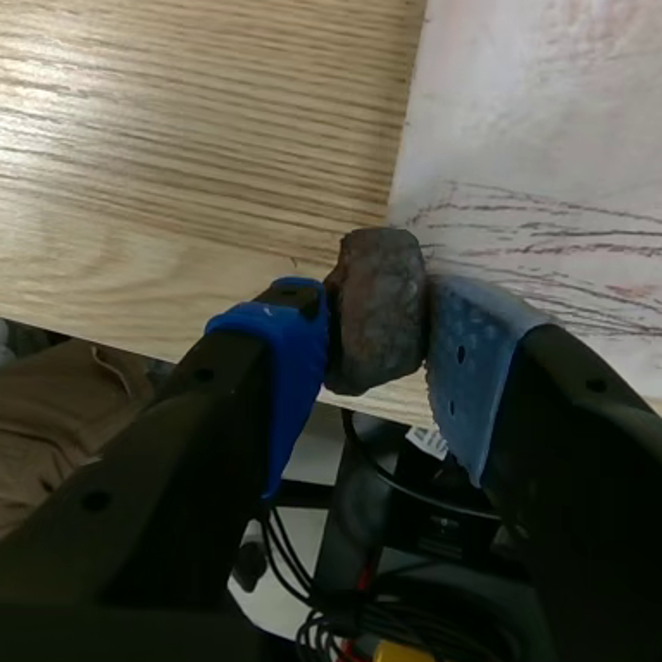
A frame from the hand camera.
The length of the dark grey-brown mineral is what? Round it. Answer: My estimate is 3 centimetres.
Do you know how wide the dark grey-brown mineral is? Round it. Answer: Maybe 2 centimetres.
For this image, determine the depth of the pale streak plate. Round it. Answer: About 10 centimetres.
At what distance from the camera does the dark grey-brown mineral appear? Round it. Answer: About 14 centimetres.
